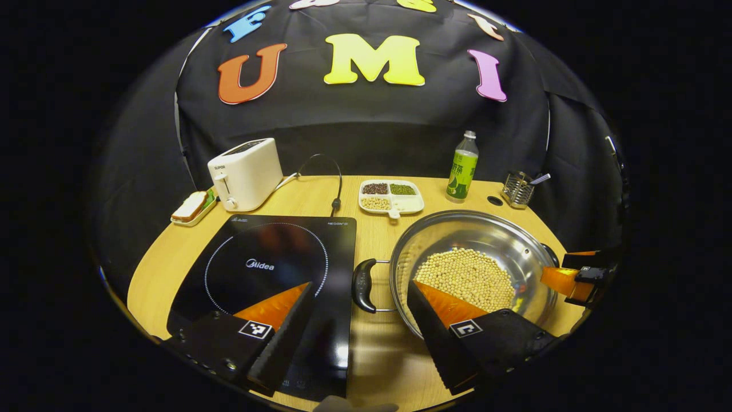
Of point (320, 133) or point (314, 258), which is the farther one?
point (320, 133)

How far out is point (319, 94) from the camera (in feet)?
1.56

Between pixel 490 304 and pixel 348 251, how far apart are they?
0.763ft

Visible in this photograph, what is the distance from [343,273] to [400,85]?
0.63 meters

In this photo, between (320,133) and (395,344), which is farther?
(320,133)

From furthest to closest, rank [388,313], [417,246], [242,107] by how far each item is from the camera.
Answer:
[242,107]
[417,246]
[388,313]

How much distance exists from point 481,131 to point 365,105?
1.471ft

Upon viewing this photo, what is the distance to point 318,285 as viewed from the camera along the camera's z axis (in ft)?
0.63

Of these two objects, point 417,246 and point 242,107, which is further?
point 242,107

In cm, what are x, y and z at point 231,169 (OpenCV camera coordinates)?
(-29.1, -9.8, 31.4)

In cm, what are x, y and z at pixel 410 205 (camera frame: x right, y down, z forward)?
(10.3, -0.9, 40.8)

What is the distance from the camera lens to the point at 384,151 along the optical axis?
0.60m

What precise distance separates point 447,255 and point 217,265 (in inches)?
14.37

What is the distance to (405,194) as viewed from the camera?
1.468 ft

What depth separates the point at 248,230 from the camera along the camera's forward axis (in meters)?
0.27

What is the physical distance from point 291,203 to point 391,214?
24.9cm

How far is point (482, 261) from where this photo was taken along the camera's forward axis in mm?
255

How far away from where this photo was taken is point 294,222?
0.971ft

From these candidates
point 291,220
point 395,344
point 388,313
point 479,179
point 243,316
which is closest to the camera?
point 243,316

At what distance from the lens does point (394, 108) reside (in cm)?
51.7

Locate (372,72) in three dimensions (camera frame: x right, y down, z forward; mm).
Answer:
(23, -507, 441)

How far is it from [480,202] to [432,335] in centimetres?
46.8

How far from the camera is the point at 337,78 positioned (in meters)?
0.45
